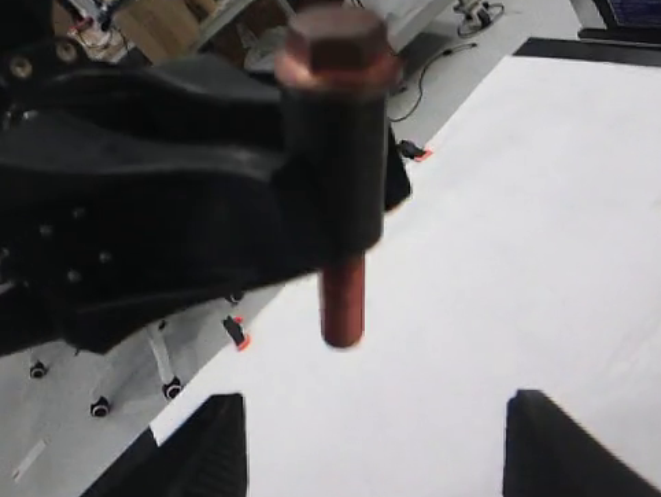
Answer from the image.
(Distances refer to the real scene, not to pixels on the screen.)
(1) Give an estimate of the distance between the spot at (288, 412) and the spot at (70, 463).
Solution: About 2.10 meters.
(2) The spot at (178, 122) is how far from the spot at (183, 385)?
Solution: About 2.26 meters.
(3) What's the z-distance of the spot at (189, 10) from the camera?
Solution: About 2.28 meters.
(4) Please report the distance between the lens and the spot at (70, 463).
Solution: About 2.46 meters.
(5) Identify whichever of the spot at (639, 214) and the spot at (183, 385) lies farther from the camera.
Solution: The spot at (183, 385).
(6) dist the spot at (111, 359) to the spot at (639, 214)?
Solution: About 2.57 meters.
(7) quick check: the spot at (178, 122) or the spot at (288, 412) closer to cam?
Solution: The spot at (178, 122).
